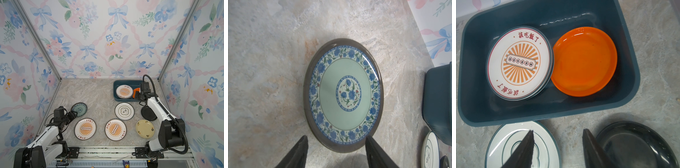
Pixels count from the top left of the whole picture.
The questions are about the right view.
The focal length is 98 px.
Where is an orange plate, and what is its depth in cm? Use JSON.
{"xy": [584, 61], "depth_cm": 23.1}
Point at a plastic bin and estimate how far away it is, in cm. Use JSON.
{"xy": [474, 99], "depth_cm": 23.3}
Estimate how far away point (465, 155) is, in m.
0.26
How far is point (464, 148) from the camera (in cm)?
26.4
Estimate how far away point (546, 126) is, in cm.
24.2
